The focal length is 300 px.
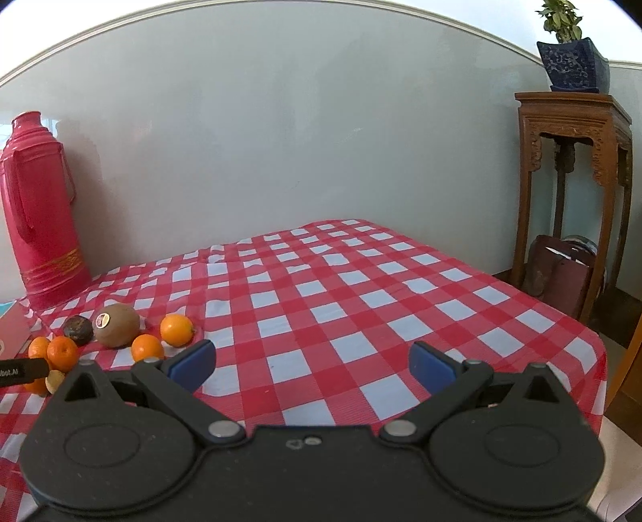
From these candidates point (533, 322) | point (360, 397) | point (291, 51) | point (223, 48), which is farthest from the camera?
point (291, 51)

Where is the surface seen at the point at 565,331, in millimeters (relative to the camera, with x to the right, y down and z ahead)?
(232, 54, 197)

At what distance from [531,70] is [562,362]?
3.636 feet

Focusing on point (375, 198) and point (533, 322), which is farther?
point (375, 198)

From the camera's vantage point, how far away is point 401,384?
0.628 feet

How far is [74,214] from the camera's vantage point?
465 millimetres

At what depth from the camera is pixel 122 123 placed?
44.5 centimetres

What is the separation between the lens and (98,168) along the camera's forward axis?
457mm

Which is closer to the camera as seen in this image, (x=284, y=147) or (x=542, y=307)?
(x=542, y=307)

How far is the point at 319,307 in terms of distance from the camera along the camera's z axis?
30.9 cm

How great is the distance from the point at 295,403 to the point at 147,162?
0.527 metres

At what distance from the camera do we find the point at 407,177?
662 millimetres

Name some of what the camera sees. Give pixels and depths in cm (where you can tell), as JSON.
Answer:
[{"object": "kiwi", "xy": [116, 325], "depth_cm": 25.2}, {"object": "blue plant pot", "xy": [573, 64]}, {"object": "carved wooden stand", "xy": [607, 154]}]

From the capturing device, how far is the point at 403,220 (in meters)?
0.695

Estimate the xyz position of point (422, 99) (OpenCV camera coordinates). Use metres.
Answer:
(0.265, -0.420, 0.605)

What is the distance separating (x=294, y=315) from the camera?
0.981 feet

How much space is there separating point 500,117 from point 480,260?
459 millimetres

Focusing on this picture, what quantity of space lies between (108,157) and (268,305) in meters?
0.462
